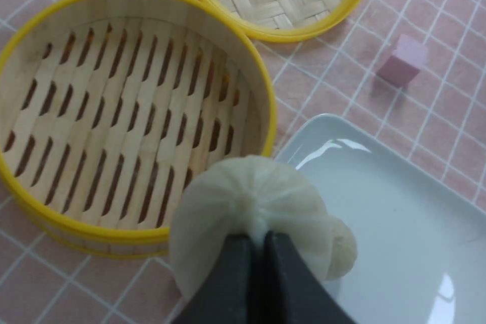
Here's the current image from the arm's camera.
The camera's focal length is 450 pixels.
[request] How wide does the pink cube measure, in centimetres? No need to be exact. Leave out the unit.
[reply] 4
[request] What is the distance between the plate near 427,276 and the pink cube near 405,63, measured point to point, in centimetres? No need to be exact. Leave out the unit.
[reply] 21
